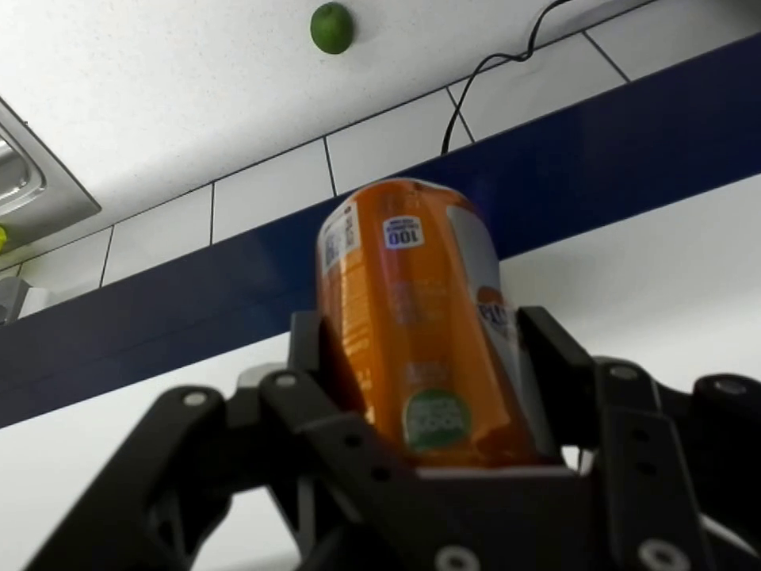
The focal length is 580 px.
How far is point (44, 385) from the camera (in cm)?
28.2
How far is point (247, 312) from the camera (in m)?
0.26
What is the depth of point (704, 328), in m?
0.26
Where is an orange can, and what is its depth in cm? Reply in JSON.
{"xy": [432, 363], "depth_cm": 13.2}
